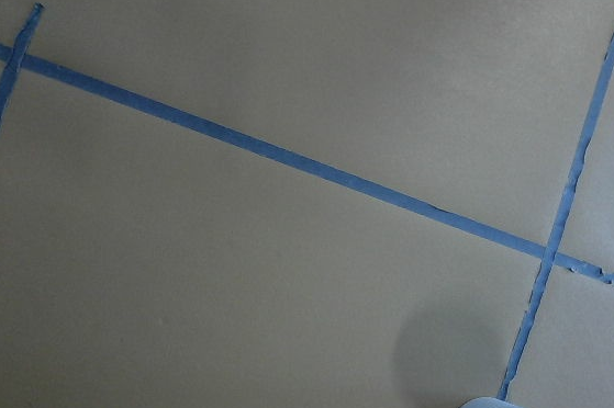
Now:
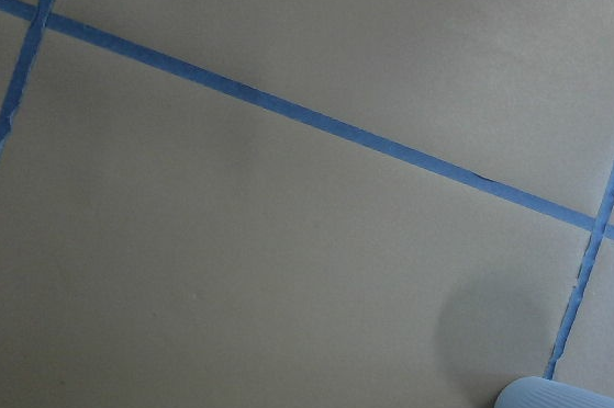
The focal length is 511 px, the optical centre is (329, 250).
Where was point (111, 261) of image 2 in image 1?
[81, 289]
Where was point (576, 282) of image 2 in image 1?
[527, 307]
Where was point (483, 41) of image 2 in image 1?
[438, 81]
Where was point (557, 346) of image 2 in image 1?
[510, 368]
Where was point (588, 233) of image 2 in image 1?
[538, 260]
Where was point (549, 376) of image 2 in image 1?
[503, 397]
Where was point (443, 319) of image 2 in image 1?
[400, 343]
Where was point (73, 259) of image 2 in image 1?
[44, 287]
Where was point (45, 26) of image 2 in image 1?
[20, 67]
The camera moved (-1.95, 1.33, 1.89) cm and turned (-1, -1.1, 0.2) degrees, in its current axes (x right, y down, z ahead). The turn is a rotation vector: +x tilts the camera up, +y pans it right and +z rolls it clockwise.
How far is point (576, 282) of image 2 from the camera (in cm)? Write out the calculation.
Same point in image 1: (527, 307)
Lens distortion: small
Corrected for the turn = (527, 307) rotated by (1, 1.1, -0.2) degrees = (538, 298)
Disparity in x = 538 - 576 = -38 px
Pixels from centre = 538 - 329 = 209 px
Depth = (focal length · move right - pixels from centre · move ahead) / disparity = (511 · (-1.95) - 209 · 1.89) / (-38) = (-996.45 - 395.01) / (-38) = -1391.46 / (-38) = 36.6 cm
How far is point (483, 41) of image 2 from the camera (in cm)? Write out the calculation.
Same point in image 1: (438, 81)
Lens distortion: small
Corrected for the turn = (438, 81) rotated by (1, 1.1, -0.2) degrees = (448, 70)
Disparity in x = 448 - 483 = -35 px
Pixels from centre = 448 - 329 = 119 px
Depth = (focal length · move right - pixels from centre · move ahead) / disparity = (511 · (-1.95) - 119 · 1.89) / (-35) = (-996.45 - 224.91) / (-35) = -1221.36 / (-35) = 34.9 cm
